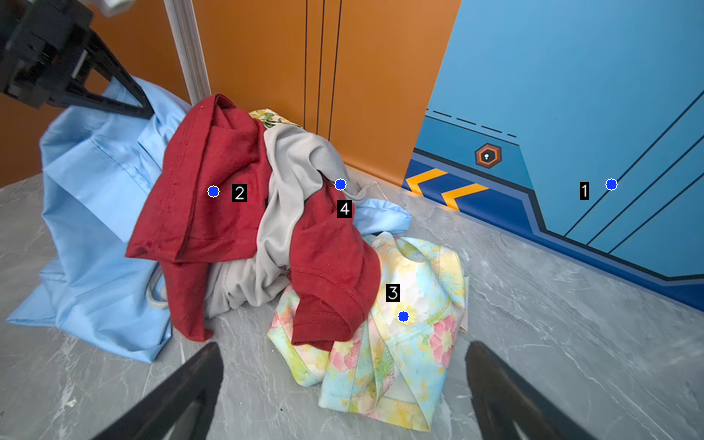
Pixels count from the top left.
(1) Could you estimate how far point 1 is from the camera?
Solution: 0.403 metres
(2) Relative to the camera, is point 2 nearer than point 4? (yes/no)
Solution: Yes
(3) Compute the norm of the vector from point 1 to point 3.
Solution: 0.430 metres
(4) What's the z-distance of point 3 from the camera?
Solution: 0.252 metres
